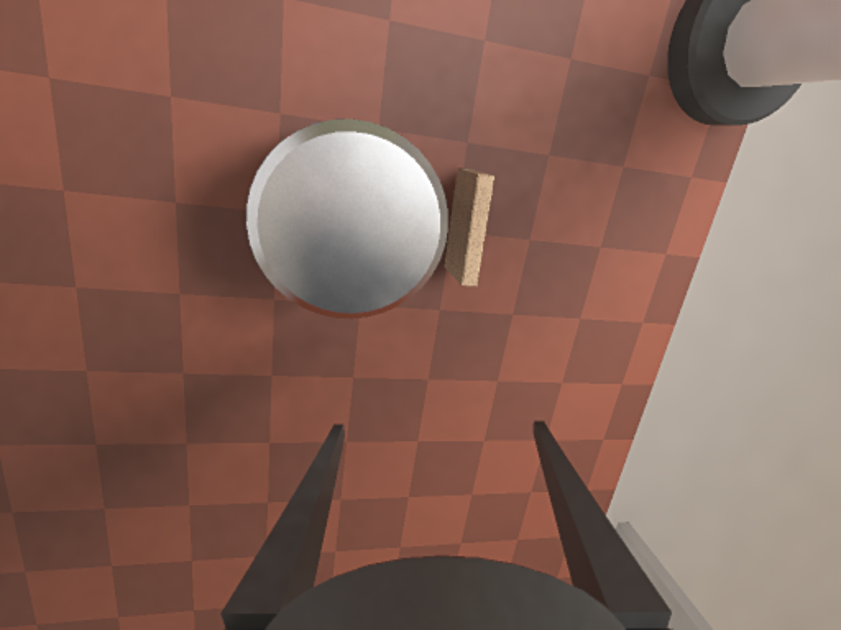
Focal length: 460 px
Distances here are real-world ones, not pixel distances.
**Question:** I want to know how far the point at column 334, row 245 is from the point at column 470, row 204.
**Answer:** About 11 centimetres

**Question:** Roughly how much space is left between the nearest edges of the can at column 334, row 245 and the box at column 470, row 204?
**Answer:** About 3 centimetres

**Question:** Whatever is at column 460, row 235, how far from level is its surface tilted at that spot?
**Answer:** About 89 deg

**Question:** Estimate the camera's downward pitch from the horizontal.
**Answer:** About 65 deg

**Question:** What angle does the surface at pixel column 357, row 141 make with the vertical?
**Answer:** About 89 deg

